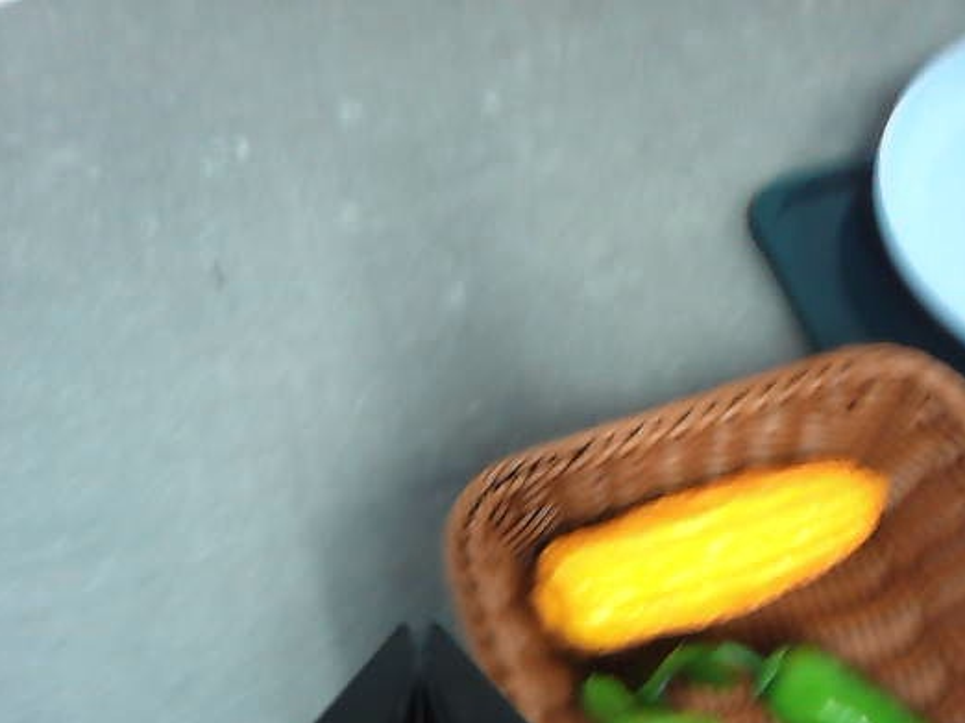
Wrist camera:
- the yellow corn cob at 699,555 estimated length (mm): 138
